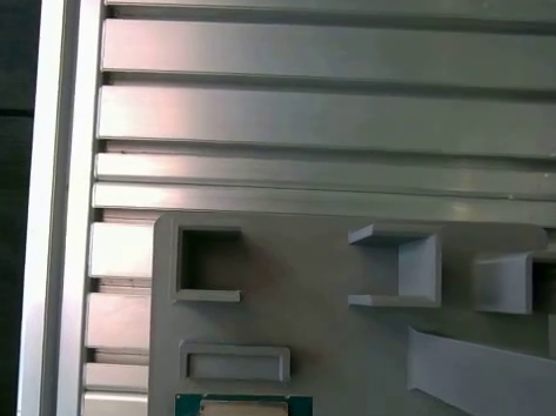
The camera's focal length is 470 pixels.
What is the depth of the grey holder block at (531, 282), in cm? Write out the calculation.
True size: about 2.9 cm
Endpoints: (531, 252), (531, 313)
Size in the image = 313 - 252 = 61 px
Depth = focal length * true size / size in the image = 470 * 2.9 / 61 = 22.3 cm
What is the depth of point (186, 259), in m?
0.233
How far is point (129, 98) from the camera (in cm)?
26.9
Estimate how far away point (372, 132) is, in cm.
26.5
